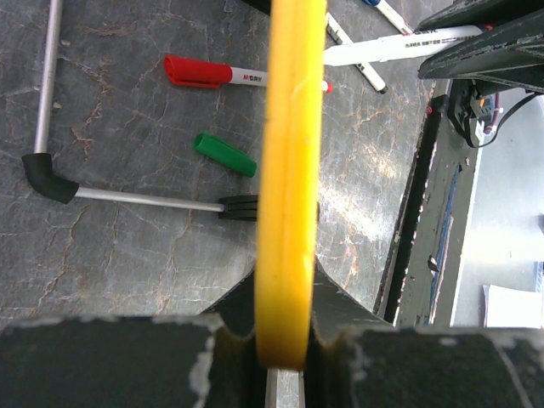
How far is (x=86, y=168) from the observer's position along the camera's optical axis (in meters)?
0.184

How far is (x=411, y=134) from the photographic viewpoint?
400 mm

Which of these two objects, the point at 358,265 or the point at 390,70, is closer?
the point at 358,265

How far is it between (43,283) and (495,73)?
0.750 ft

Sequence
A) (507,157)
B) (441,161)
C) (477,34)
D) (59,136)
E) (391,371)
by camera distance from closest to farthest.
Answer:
(391,371) < (477,34) < (59,136) < (441,161) < (507,157)

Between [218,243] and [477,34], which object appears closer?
[477,34]

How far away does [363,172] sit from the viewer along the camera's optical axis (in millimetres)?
335

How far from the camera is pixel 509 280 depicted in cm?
58.7

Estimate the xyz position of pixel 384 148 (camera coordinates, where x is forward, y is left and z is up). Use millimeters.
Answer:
(362, -113, 56)

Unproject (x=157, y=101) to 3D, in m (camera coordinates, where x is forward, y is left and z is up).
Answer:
(0.210, 0.064, 0.057)

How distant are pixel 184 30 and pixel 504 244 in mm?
586

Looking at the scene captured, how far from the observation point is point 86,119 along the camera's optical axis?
18.6 cm

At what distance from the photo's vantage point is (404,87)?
39.7cm

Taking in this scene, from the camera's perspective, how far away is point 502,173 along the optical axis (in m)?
0.592

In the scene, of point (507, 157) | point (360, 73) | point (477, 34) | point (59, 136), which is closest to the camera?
point (477, 34)

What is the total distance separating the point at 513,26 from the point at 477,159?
43.9cm

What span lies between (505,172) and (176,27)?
59.5 cm

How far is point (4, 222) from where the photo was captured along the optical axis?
162 millimetres

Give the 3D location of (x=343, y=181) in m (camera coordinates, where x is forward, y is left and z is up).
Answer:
(0.316, -0.062, 0.019)

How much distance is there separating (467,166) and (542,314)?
43.9 centimetres

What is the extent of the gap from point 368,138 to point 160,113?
0.668 feet

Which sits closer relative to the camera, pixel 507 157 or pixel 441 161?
pixel 441 161

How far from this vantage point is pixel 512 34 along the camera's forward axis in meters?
0.136
